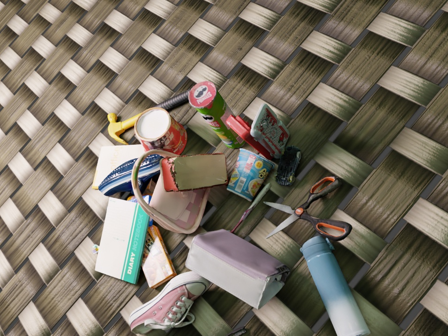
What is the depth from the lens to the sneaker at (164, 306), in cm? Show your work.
Edge pixels: (137, 334), (204, 278)
Physical span across the view ≈ 20.7 cm
Span in pixels = √((204 - 137)² + (334 - 278)²) = 87 px
Focal length ≈ 430 px
Depth = focal length · physical span / span in pixels = 430 · 20.7 / 87 = 102.3 cm
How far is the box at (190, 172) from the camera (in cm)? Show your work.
Edge pixels: (160, 175), (226, 167)
Physical span across the view ≈ 16.2 cm
Span in pixels = √((226 - 160)² + (175 - 167)²) = 66 px
Depth = focal length · physical span / span in pixels = 430 · 16.2 / 66 = 105.5 cm
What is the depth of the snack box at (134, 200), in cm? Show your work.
Edge pixels: (148, 194), (148, 226)
Physical span across the view ≈ 8.9 cm
Span in pixels = 226 - 194 = 32 px
Depth = focal length · physical span / span in pixels = 430 · 8.9 / 32 = 119.6 cm
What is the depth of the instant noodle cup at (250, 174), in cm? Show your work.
Edge pixels: (259, 154), (239, 196)
Physical span across the view ≈ 11.6 cm
Span in pixels = √((259 - 239)² + (196 - 154)²) = 47 px
Depth = focal length · physical span / span in pixels = 430 · 11.6 / 47 = 106.1 cm
